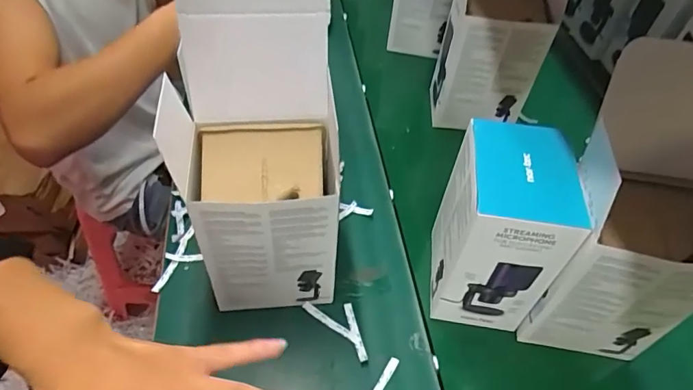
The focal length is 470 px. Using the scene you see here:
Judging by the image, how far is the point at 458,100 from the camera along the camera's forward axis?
0.840 meters

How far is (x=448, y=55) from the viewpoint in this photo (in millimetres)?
780

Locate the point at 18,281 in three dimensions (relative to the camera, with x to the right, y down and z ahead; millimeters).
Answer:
(-215, 57, 309)

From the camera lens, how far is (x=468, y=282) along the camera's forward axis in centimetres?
55.9

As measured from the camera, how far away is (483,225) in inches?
18.79

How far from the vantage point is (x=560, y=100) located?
945mm

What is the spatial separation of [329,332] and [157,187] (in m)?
0.533

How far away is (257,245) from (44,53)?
1.205ft

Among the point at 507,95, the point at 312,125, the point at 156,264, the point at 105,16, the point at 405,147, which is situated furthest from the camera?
the point at 156,264

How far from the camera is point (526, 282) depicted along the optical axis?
1.780ft

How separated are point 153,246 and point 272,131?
1207 millimetres

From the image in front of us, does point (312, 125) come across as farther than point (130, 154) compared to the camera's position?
No

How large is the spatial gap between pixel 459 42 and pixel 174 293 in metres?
0.570

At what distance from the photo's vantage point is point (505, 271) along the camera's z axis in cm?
53.0

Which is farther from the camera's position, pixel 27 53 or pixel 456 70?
pixel 456 70

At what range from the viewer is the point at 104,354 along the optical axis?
11.75 inches

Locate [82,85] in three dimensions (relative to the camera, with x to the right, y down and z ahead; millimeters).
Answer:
(-326, -136, 581)

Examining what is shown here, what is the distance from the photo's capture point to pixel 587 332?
57.2cm

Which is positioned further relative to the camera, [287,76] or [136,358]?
[287,76]

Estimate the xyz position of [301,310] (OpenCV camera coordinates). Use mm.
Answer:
(-60, 154, 627)

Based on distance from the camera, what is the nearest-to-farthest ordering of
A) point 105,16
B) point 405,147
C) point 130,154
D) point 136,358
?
point 136,358 → point 105,16 → point 130,154 → point 405,147

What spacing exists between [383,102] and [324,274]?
0.617 meters
